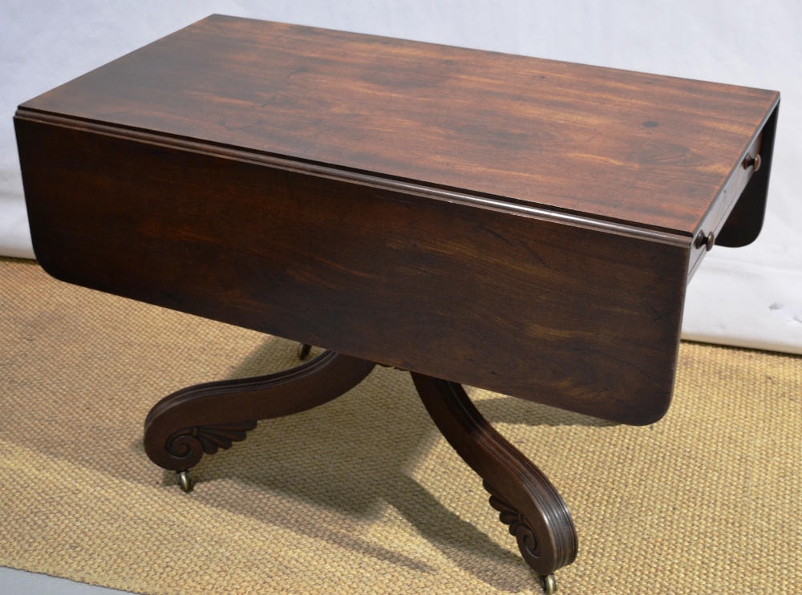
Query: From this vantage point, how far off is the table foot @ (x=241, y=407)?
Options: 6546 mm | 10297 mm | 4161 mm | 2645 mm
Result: 2645 mm
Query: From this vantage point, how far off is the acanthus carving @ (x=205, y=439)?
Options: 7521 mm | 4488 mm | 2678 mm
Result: 2678 mm
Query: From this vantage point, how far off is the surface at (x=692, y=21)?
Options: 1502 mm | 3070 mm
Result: 3070 mm
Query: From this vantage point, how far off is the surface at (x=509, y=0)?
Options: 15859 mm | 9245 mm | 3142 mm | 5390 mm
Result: 3142 mm
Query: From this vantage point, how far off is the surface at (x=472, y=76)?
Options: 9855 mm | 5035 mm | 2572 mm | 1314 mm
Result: 2572 mm
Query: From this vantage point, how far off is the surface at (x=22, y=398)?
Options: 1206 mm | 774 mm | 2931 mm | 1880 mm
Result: 2931 mm
